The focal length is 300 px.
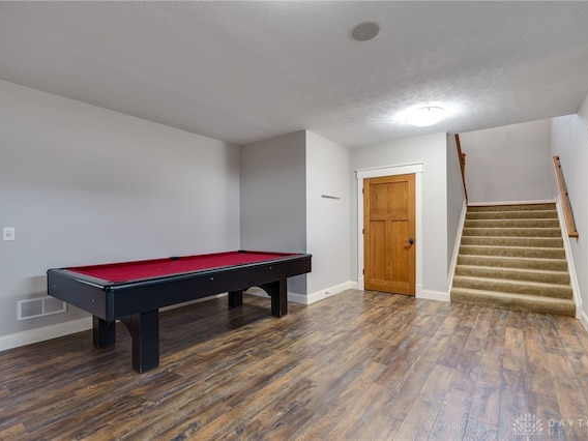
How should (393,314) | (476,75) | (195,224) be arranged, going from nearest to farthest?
1. (476,75)
2. (393,314)
3. (195,224)

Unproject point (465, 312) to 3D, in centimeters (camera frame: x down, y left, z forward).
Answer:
(118, -221, 387)

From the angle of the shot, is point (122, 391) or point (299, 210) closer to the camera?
point (122, 391)

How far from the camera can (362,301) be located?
4411 mm

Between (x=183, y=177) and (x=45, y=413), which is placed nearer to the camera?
(x=45, y=413)

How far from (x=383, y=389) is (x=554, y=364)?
1520 mm

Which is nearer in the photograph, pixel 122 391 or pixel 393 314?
pixel 122 391

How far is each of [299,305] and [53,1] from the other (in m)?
3.83

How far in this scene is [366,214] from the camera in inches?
204

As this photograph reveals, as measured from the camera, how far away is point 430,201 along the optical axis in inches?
179

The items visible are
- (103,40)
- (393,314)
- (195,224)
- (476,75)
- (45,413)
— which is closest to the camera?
(45,413)

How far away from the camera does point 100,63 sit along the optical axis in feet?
8.30

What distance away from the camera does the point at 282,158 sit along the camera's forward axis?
4623 mm

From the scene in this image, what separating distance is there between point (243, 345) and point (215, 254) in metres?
1.58

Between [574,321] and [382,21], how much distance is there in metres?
3.91

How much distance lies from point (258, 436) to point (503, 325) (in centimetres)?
307

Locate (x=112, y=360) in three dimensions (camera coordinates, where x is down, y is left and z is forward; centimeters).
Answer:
(120, 155, 258)

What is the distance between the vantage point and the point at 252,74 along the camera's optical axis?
8.88 feet

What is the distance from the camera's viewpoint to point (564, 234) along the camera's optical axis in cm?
467

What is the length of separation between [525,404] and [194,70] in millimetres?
3503

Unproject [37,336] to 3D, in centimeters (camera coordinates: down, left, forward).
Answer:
(115, 253, 299)

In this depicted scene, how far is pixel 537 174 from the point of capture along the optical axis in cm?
655

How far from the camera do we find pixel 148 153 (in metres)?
3.96
